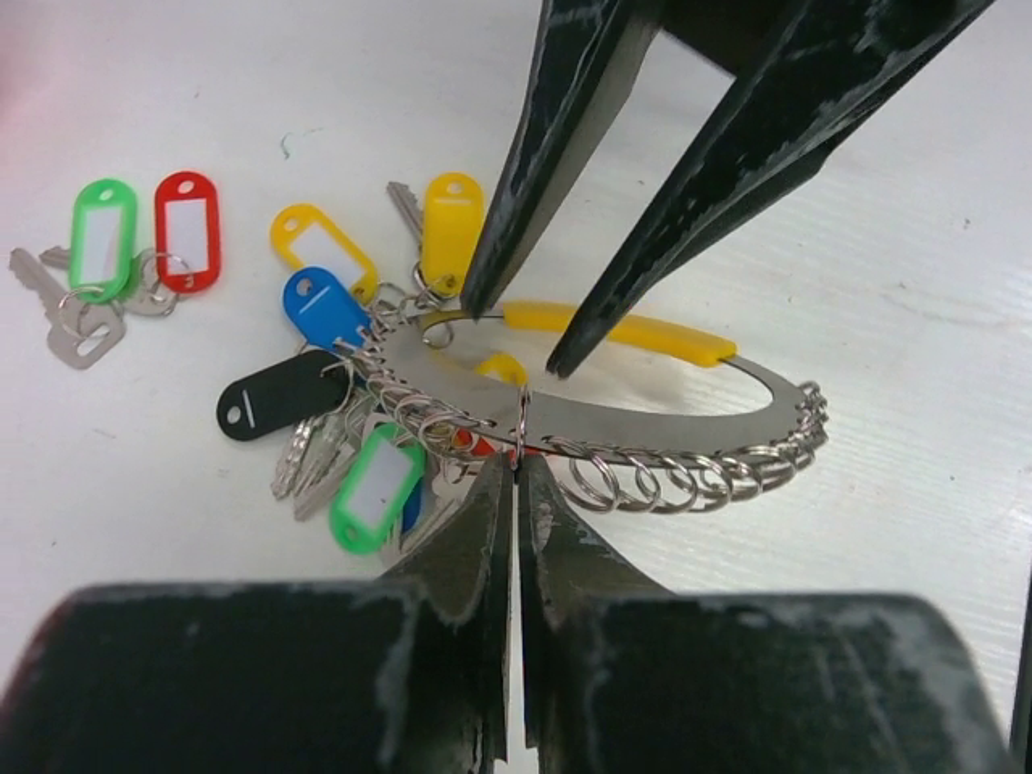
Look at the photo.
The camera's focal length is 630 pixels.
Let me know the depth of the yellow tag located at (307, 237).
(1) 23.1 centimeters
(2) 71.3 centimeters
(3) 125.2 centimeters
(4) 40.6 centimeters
1
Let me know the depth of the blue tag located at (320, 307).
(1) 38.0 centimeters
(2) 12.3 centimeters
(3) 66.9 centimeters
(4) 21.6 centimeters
4
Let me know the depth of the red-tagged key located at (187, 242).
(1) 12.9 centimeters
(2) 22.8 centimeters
2
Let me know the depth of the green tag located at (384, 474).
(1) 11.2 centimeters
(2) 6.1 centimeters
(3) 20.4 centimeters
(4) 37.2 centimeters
3
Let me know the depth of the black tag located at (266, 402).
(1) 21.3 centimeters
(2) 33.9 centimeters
1
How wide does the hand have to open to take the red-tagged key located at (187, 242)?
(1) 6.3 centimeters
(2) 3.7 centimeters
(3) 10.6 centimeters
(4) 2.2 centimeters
4
